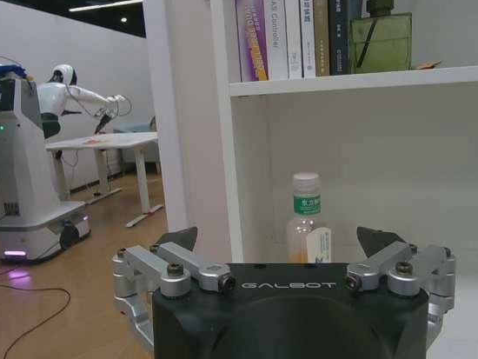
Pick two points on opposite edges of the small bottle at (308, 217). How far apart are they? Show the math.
Actual size ≈ 3.7 cm
Edge pixels: (294, 216), (318, 219)
Apparent size = √((318 - 294)² + (219 - 216)²) = 24 px
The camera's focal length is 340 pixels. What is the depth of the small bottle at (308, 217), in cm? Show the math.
Distance = focal length · actual size / apparent size = 340 · 3.7 / 24 = 52.4 cm
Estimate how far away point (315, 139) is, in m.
0.71
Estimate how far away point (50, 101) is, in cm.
264.9
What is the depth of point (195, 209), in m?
0.81
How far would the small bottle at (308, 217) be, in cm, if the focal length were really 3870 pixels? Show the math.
Distance = focal length · actual size / apparent size = 3870 · 3.7 / 24 = 596.6 cm
